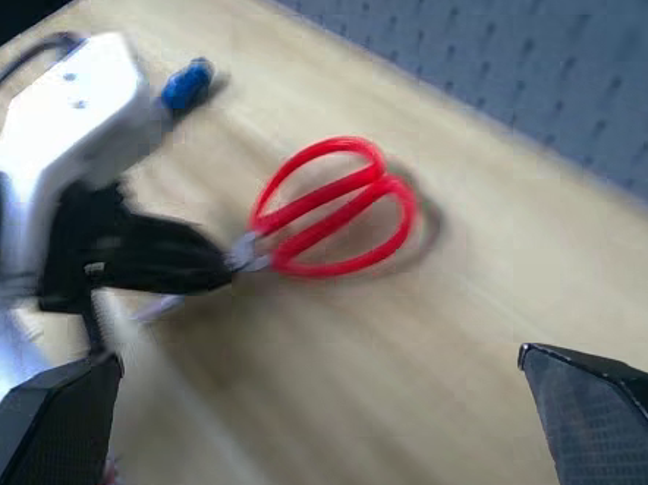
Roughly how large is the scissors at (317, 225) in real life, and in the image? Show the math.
True size: about 8.8 cm
Opposite edges: (265, 268), (386, 169)
Apparent size = sqrt((386 - 265)^2 + (268 - 169)^2) = 156 px
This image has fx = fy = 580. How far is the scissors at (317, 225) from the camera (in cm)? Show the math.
Depth = focal length * true size / apparent size = 580 * 8.8 / 156 = 32.7 cm
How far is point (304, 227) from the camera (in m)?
0.325
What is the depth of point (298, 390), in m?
0.285
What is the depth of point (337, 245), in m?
0.319
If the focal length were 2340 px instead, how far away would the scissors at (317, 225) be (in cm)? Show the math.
Depth = focal length * true size / apparent size = 2340 * 8.8 / 156 = 132.0 cm
